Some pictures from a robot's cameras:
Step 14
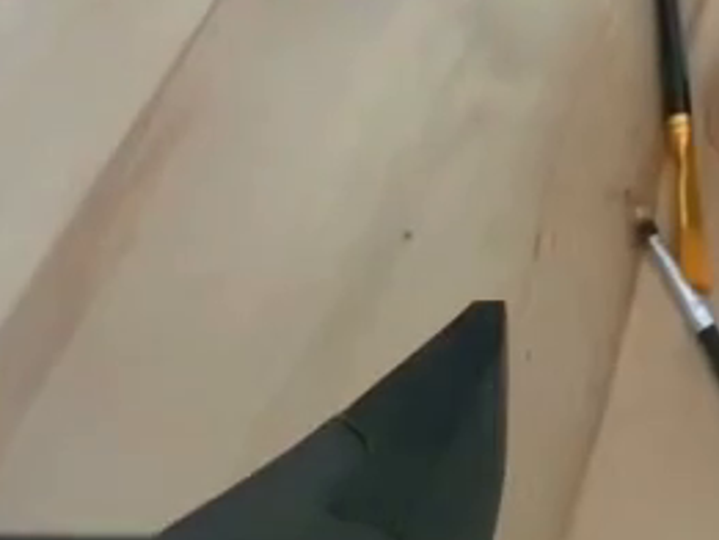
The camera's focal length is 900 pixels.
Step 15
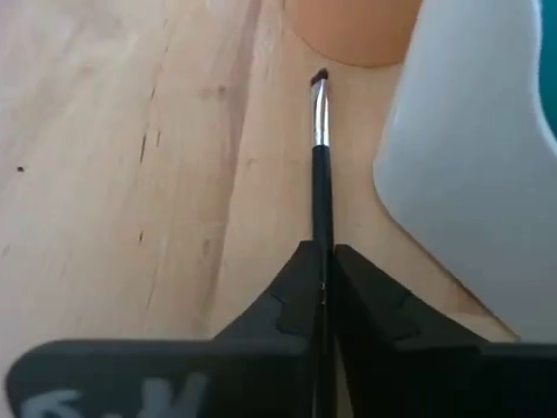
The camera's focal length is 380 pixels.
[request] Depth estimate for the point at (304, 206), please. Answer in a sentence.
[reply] The z-distance from the camera to the point at (304, 206) is 10.4 cm.
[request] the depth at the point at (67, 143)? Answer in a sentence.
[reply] The point at (67, 143) lies at roughly 10.8 cm from the camera.
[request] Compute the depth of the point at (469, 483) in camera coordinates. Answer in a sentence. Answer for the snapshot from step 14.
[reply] The range from the camera to the point at (469, 483) is 8.1 cm.
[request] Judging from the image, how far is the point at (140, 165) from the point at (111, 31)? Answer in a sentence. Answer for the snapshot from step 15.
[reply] The point at (140, 165) and the point at (111, 31) are 5.3 cm apart.
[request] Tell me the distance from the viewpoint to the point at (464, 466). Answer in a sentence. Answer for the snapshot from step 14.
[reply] The point at (464, 466) lies at roughly 7.8 cm from the camera.
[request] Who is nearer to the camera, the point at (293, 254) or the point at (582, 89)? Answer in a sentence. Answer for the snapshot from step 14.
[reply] The point at (293, 254) and the point at (582, 89) differ in depth, and the closer of them is the point at (293, 254).
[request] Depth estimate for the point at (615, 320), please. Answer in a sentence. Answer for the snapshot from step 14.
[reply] Relative to the camera, the point at (615, 320) sits at a depth of 23.8 cm.
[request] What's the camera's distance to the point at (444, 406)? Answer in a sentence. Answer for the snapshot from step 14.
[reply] By my estimate, the point at (444, 406) is 7.8 cm from the camera.
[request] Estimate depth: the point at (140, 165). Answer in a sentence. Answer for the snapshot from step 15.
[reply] Measured from the camera, the point at (140, 165) is 10.6 cm away.
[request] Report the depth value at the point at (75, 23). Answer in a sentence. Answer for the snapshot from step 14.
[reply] From the lens, the point at (75, 23) is about 24.5 cm away.
